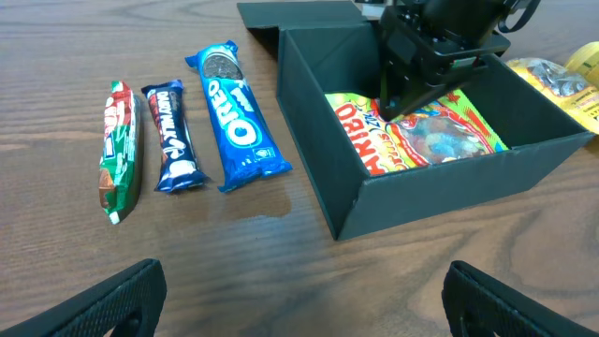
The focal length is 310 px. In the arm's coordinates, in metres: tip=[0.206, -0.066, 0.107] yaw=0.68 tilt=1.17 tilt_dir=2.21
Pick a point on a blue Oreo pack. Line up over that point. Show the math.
Blue Oreo pack: at (253, 159)
Spot straight below the gripper: below the picture
Error right in the picture ≈ -0.029 m
Error up in the picture ≈ 0.124 m
Picture right, in the arm's axes = (cos(yaw), sin(yaw)) = (cos(0.68), sin(0.68)) = (0.778, 0.629)
Picture up, in the arm's axes = (-sin(yaw), cos(yaw)) = (-0.629, 0.778)
Move = error right × picture right + error up × picture up = -0.029 × (0.778, 0.629) + 0.124 × (-0.629, 0.778) = (-0.101, 0.078) m
Target = tip + move = (0.206, -0.066) + (-0.101, 0.078) = (0.105, 0.012) m
Length of the move = √((-0.101)² + 0.078²) = 0.128 m
Already lined up (within 0.02 m)? 0.128 ≥ 0.02, so no
